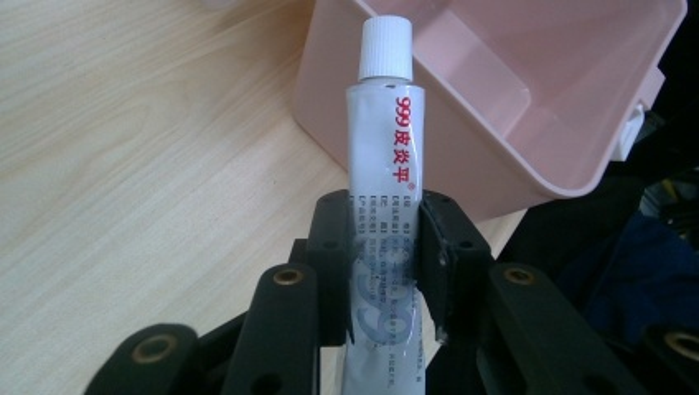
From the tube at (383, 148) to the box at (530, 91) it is 31.1 cm.
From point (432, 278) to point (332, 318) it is 2.6 cm.
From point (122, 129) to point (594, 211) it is 44.2 cm.
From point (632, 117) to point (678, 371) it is 18.8 cm.
